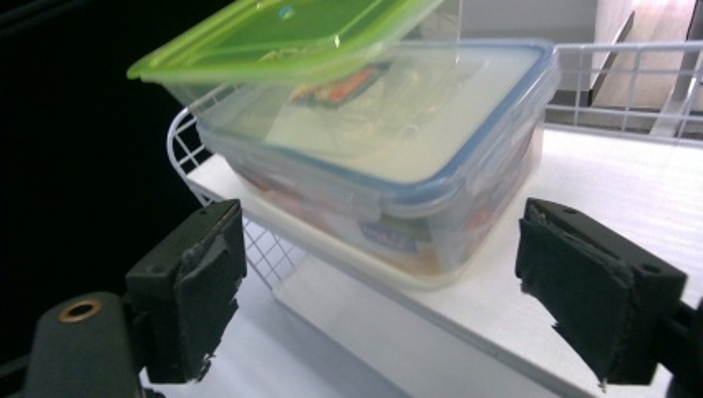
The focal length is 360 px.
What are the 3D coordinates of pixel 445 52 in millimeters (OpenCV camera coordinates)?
(52, -81, 199)

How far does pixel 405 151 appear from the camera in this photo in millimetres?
143

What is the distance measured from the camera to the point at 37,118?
883mm

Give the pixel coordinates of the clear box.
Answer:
[390, 156]

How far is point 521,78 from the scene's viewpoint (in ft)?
0.514

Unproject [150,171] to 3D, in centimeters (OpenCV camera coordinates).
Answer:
(-61.3, -8.2, 109.6)

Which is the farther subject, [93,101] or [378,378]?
[93,101]

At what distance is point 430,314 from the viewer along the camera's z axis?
0.545ft

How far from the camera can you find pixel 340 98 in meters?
0.196

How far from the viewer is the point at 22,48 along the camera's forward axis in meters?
0.825

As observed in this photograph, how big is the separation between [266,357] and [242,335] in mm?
48

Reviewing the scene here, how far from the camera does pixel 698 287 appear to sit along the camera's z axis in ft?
0.451

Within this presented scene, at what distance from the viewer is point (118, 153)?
1.028 m

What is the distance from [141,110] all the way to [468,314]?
3.750ft

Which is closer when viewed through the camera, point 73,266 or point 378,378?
point 378,378

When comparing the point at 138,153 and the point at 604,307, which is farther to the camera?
the point at 138,153

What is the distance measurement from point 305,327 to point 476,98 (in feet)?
1.113

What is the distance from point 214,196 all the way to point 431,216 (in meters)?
0.223
